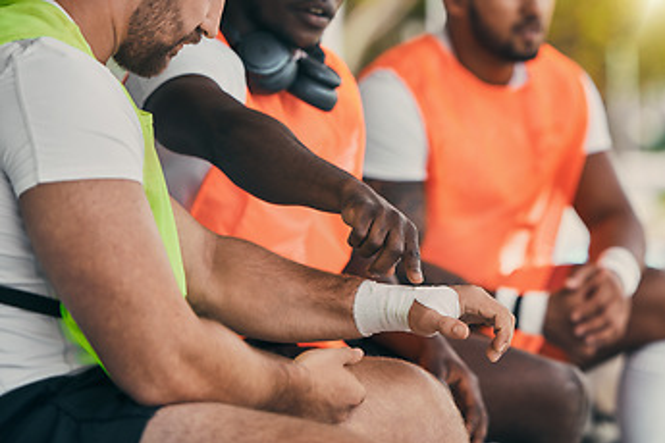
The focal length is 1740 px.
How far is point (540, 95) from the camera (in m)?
3.786
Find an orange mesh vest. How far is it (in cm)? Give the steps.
Position in the image: (494, 160)
Edge pixels: (434, 37), (515, 287)
Apparent size = sqrt((515 - 434)**2 + (287 - 37)**2) = 263 px
True size ~ 55.3 cm
Depth = focal length * true size / apparent size = 1740 * 55.3 / 263 = 365.9 cm
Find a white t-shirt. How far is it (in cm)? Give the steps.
Position in the image: (409, 126)
Edge pixels: (369, 128), (606, 114)
Apparent size = sqrt((606 - 369)**2 + (128 - 114)**2) = 237 px
True size ~ 47.9 cm
Depth = focal length * true size / apparent size = 1740 * 47.9 / 237 = 351.7 cm
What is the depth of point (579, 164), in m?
3.805
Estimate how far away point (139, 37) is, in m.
2.389
